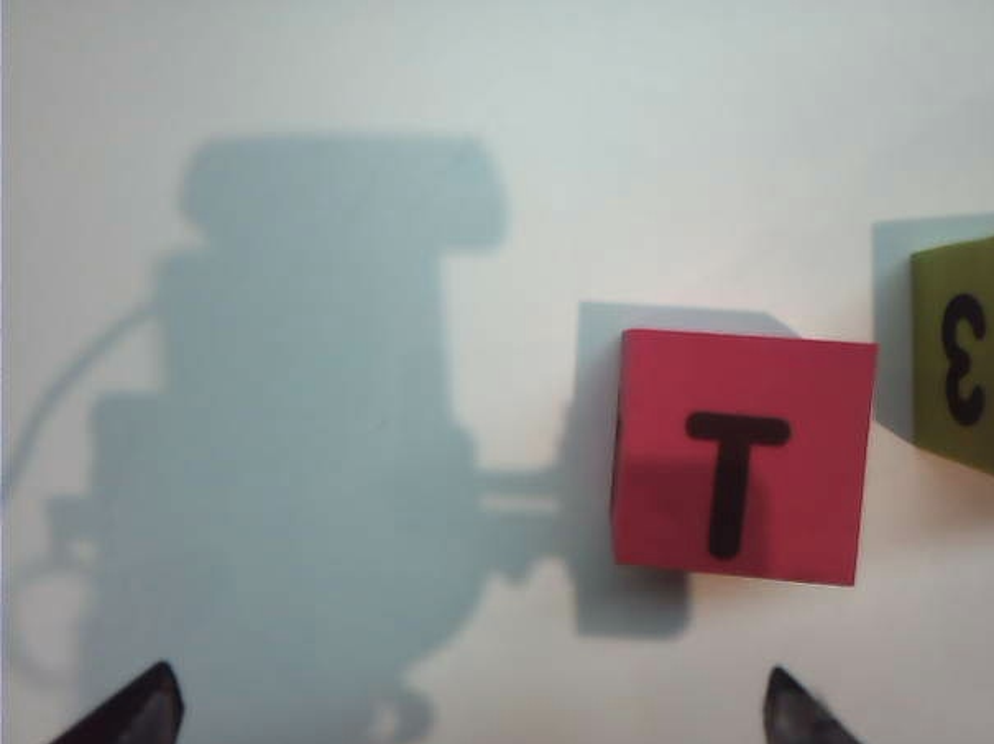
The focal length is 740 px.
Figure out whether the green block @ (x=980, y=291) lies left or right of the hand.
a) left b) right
b) right
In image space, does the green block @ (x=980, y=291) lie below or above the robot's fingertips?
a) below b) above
b) above
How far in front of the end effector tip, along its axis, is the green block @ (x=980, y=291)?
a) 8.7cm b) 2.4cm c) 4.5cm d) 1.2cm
a) 8.7cm
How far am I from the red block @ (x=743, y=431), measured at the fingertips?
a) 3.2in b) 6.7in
a) 3.2in
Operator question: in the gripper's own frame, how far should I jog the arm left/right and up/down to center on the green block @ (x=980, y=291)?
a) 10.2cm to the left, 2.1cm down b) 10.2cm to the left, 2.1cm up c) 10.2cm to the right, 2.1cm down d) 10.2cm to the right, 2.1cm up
d) 10.2cm to the right, 2.1cm up
